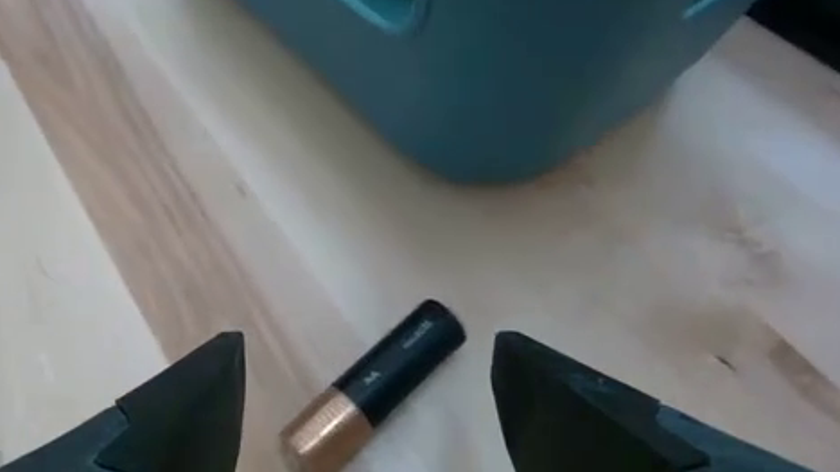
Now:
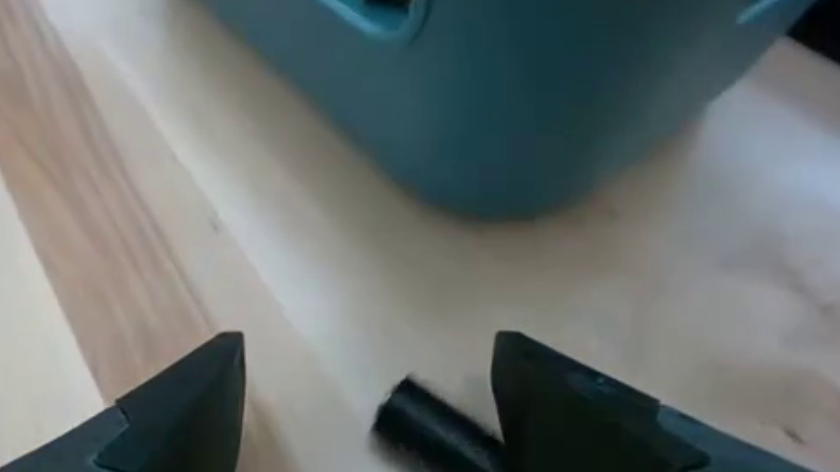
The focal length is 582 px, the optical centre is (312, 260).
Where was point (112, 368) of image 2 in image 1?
[163, 315]
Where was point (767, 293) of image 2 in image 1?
[713, 246]
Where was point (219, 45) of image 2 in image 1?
[238, 26]
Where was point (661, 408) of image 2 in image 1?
on the gripper
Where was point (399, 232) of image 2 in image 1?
[402, 195]
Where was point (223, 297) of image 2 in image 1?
[253, 253]
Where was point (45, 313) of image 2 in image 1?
[100, 265]
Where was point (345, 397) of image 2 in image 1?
[357, 333]
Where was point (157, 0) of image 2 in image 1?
out of view
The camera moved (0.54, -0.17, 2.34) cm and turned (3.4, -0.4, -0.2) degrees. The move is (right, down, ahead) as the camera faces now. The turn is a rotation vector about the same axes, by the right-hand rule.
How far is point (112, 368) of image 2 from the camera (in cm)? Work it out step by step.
Same point in image 1: (163, 315)
Lens distortion: small
Corrected for the turn = (163, 315) rotated by (-3.4, 0.4, 0.2) degrees = (166, 349)
Disparity in x = 166 - 112 = 54 px
Pixels from centre = 166 - 312 = -146 px
Depth = (focal length · move right - pixels from centre · move ahead) / disparity = (582 · 0.54 - (-146) · 2.34) / 54 = (314.28 - (-341.64)) / 54 = 655.92 / 54 = 12.1 cm
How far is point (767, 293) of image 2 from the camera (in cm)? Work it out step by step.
Same point in image 1: (713, 246)
Lens distortion: small
Corrected for the turn = (713, 246) rotated by (-3.4, 0.4, 0.2) degrees = (719, 282)
Disparity in x = 719 - 767 = -48 px
Pixels from centre = 719 - 312 = 407 px
Depth = (focal length · move right - pixels from centre · move ahead) / disparity = (582 · 0.54 - 407 · 2.34) / (-48) = (314.28 - 952.38) / (-48) = -638.1 / (-48) = 13.3 cm
